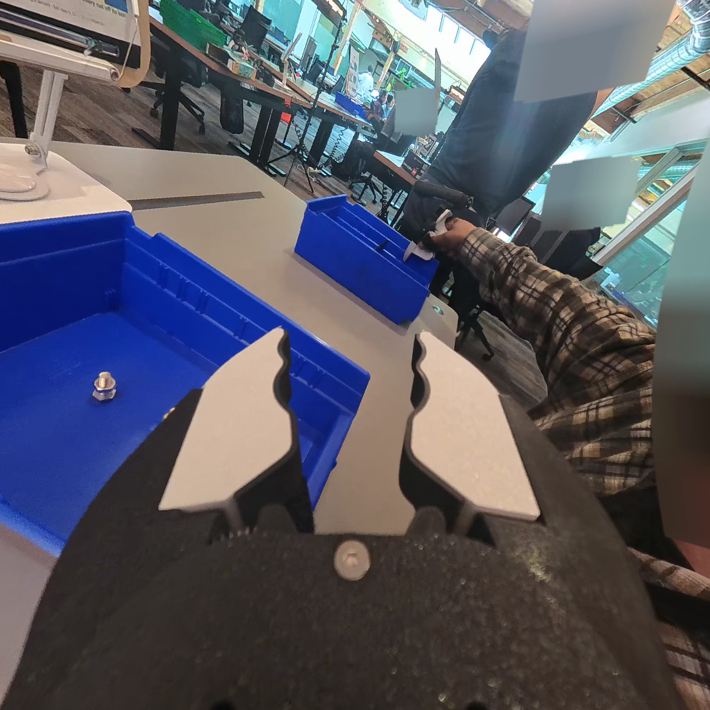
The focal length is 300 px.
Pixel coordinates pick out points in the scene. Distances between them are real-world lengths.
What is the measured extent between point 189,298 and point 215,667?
1.051 ft

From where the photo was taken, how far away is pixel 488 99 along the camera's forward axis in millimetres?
1097

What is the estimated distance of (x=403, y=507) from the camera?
333 mm

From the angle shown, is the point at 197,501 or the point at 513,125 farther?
the point at 513,125

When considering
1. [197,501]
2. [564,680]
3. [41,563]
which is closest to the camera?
[564,680]

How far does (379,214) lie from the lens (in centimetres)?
314.8

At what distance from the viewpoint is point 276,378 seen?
9.6 cm

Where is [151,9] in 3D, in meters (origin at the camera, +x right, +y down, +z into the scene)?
(-1.273, -2.157, 1.859)

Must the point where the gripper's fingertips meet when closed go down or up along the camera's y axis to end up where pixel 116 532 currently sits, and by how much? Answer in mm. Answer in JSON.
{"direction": "down", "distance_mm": 43}

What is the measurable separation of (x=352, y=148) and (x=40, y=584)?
467.8 centimetres

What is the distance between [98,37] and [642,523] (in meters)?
0.751

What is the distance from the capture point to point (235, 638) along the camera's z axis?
4.1 centimetres

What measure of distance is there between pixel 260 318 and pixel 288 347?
190 millimetres

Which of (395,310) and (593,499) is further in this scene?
(395,310)

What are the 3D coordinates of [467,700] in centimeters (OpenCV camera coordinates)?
(1.4, 4.3, 3.7)

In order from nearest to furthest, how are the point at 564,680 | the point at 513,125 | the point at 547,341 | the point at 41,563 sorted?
the point at 564,680 < the point at 41,563 < the point at 547,341 < the point at 513,125

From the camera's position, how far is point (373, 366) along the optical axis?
19.07 inches

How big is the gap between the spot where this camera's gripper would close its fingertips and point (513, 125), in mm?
1391

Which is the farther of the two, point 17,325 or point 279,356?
point 17,325

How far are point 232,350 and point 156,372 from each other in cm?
7.4

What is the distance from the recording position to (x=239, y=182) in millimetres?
711

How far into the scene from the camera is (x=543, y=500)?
0.063 m

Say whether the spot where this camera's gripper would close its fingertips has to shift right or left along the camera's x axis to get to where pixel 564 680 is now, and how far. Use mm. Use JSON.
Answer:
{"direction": "right", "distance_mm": 28}

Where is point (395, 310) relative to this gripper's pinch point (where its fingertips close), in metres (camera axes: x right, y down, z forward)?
(0.082, -0.082, 0.463)

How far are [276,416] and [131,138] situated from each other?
3.038 metres

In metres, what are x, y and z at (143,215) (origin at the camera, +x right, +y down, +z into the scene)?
(-0.322, -0.213, 0.454)

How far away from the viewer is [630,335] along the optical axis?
414 millimetres
